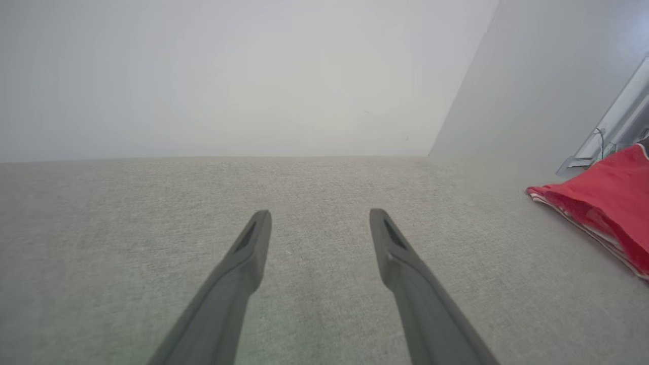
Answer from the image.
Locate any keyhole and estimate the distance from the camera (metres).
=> I can't see the keyhole here.
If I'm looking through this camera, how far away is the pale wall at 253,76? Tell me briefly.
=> I'd say 0.426 m.
